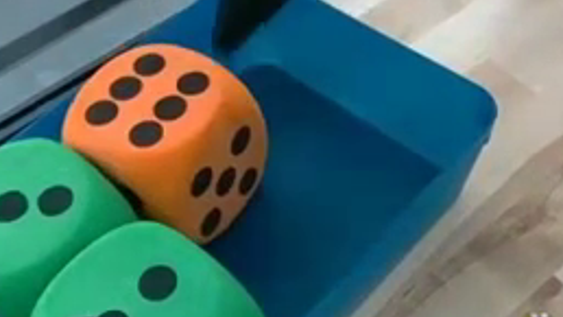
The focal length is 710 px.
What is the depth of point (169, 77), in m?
0.358
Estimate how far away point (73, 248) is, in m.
0.314
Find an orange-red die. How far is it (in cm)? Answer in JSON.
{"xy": [169, 143], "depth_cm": 33.5}
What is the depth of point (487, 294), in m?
0.375
